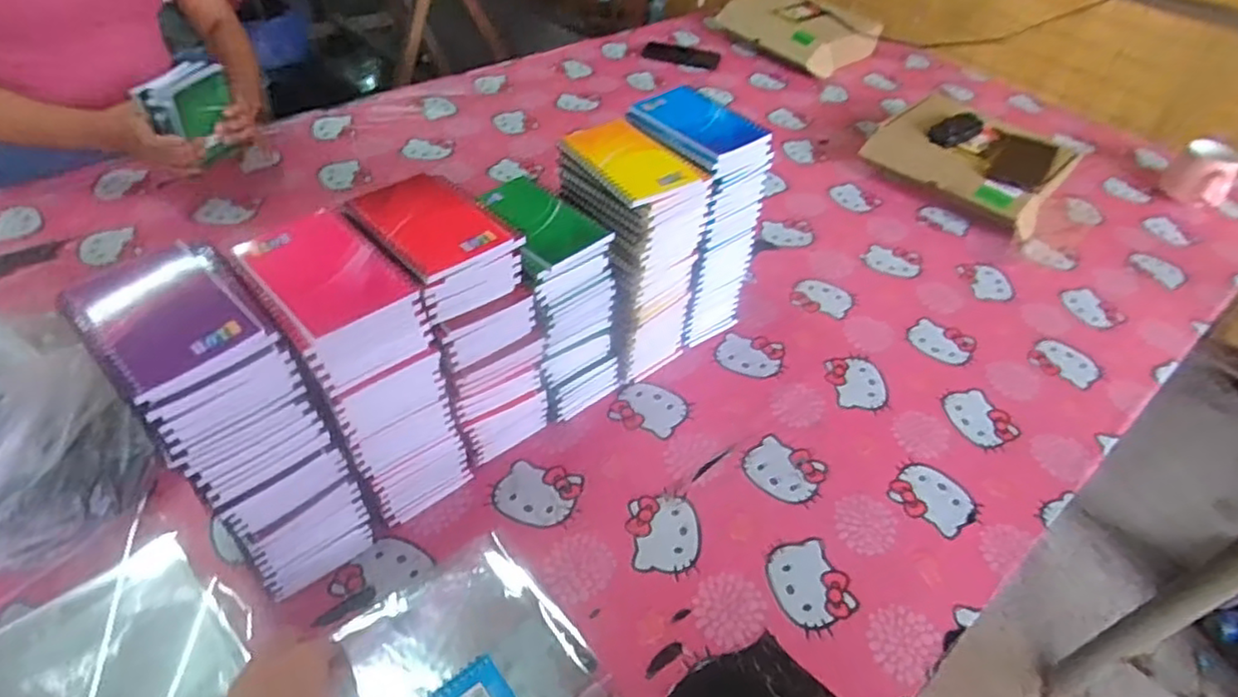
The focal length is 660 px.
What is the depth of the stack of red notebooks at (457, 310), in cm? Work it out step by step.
Endpoints: (411, 176), (540, 430)
Real span ~ 27.1 cm
Span in pixels = sqrt((540 - 411)**2 + (430 - 176)**2) = 285 px
Distance = focal length * real span / span in pixels = 660 * 27.1 / 285 = 62.8 cm
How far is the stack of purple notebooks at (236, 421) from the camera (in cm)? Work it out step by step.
Endpoints: (129, 266), (342, 565)
Real span ~ 29.4 cm
Span in pixels = sqrt((342 - 129)**2 + (565 - 266)**2) = 367 px
Distance = focal length * real span / span in pixels = 660 * 29.4 / 367 = 52.9 cm
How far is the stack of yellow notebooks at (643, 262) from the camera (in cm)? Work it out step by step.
Endpoints: (602, 123), (676, 359)
Real span ~ 27.6 cm
Span in pixels = sqrt((676 - 602)**2 + (359 - 123)**2) = 247 px
Distance = focal length * real span / span in pixels = 660 * 27.6 / 247 = 73.7 cm
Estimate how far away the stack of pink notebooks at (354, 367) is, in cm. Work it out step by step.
Endpoints: (292, 221), (451, 493)
Real span ~ 27.8 cm
Span in pixels = sqrt((451 - 292)**2 + (493 - 221)**2) = 315 px
Distance = focal length * real span / span in pixels = 660 * 27.8 / 315 = 58.2 cm
